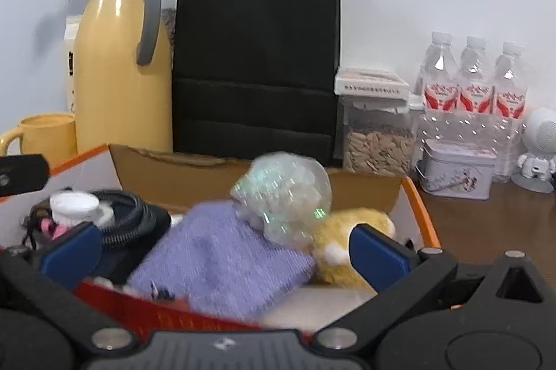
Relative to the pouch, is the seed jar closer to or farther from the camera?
Farther
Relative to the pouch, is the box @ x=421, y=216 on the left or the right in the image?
Right
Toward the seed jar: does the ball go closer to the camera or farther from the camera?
Farther
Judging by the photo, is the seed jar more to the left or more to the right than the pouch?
Right
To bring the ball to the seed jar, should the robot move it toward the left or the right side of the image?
Right
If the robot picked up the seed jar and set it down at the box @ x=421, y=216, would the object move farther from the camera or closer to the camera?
Closer
